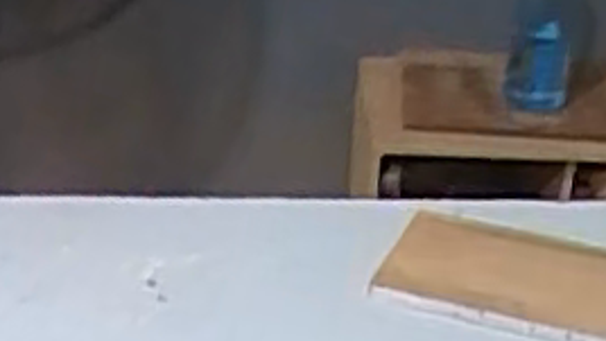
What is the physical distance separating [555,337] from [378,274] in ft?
0.442

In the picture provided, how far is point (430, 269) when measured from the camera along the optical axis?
1.003 m

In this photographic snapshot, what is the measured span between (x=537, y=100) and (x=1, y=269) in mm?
1501

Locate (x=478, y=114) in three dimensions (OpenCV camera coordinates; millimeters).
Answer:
(303, -98, 2301)

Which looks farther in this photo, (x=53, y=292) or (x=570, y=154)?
(x=570, y=154)

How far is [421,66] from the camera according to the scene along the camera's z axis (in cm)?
237.7

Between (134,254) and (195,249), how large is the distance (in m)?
0.056

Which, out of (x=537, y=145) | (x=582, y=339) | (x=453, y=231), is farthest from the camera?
(x=537, y=145)

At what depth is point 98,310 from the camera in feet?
3.194

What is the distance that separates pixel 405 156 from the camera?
231.4 centimetres

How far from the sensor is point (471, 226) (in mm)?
1067

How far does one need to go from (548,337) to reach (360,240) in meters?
0.164

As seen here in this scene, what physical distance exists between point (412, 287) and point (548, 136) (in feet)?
4.488

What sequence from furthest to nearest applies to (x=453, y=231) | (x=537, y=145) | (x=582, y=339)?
(x=537, y=145), (x=453, y=231), (x=582, y=339)

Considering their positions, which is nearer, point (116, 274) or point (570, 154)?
point (116, 274)

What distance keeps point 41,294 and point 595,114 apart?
1.470m

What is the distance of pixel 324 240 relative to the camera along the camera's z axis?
1.028 meters

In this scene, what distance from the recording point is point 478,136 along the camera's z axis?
7.554 feet

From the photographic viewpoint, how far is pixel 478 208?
3.716 ft

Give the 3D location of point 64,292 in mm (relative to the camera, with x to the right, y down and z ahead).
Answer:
(-186, 96, 1001)

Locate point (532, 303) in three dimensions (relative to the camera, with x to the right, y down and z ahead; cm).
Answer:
(17.2, 10.1, 99.5)

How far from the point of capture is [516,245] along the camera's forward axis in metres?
1.038
